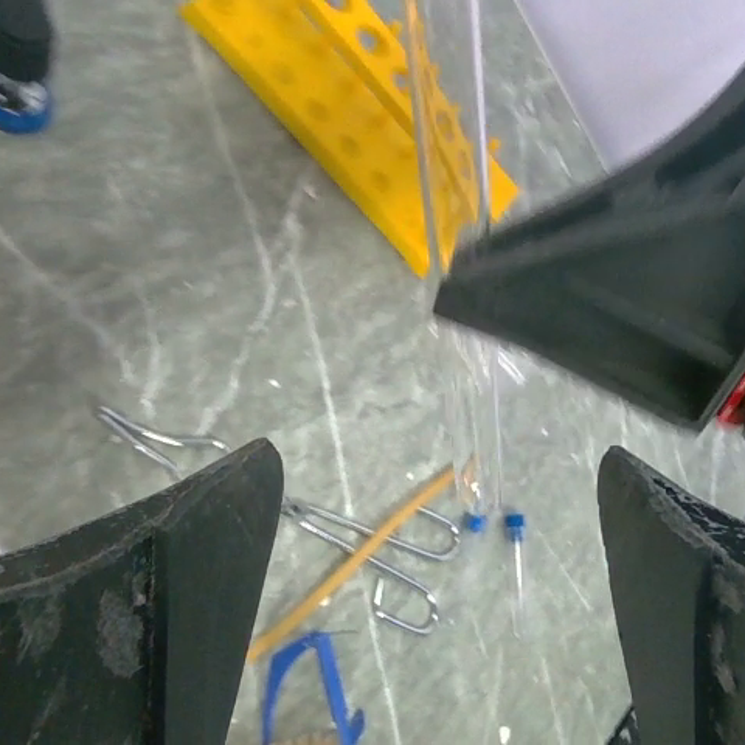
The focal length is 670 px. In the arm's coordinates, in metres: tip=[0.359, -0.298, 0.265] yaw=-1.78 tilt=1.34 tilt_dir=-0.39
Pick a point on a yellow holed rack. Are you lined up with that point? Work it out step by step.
Yellow holed rack: pixel (345, 109)
Going straight down, the gripper lands at: (151, 560)
Gap right in the picture ≈ 0.067 m
Gap up in the picture ≈ 0.311 m
Picture right, in the arm's axes = (cos(yaw), sin(yaw)) = (cos(-1.78), sin(-1.78)) = (-0.208, -0.978)
Picture up, in the arm's axes = (-sin(yaw), cos(yaw)) = (0.978, -0.208)
Move = gap right × picture right + gap up × picture up = 0.067 × (-0.208, -0.978) + 0.311 × (0.978, -0.208) = (0.290, -0.130) m
New position = tip + move = (0.359, -0.298) + (0.290, -0.130) = (0.649, -0.428) m
Length of the move = √(0.290² + (-0.130)²) = 0.318 m
Lined up (within 0.02 m)? 0.318 ≥ 0.02, so no
